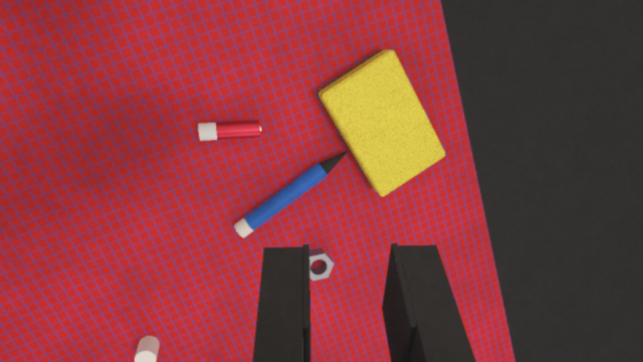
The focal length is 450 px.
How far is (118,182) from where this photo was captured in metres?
0.38

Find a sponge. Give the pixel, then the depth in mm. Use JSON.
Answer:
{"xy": [382, 122], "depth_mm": 382}

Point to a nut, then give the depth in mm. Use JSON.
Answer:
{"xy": [324, 267], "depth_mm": 432}

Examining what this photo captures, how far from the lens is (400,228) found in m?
0.45

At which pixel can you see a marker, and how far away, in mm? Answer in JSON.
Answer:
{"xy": [286, 196], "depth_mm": 396}

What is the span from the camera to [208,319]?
42.9 cm

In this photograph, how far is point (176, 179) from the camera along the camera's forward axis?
0.39m

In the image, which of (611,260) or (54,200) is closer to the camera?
(54,200)

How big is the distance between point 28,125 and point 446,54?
0.35 meters

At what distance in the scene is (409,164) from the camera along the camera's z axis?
0.40 meters

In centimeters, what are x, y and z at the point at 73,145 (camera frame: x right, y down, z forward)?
(-20.0, -2.9, 36.1)

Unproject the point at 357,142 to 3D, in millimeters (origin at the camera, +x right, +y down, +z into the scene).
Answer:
(31, -33, 382)

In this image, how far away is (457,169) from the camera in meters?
0.44

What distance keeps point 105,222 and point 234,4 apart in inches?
8.37

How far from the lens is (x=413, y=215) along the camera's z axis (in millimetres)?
445

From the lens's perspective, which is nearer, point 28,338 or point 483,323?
point 28,338

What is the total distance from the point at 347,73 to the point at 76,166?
0.24 m

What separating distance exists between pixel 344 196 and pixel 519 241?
1.26 meters

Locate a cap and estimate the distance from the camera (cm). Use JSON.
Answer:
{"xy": [147, 349], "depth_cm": 40.2}

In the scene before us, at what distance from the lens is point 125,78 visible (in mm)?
355

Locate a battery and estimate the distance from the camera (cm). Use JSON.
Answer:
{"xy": [229, 130], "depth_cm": 36.9}

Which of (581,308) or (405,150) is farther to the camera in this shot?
(581,308)
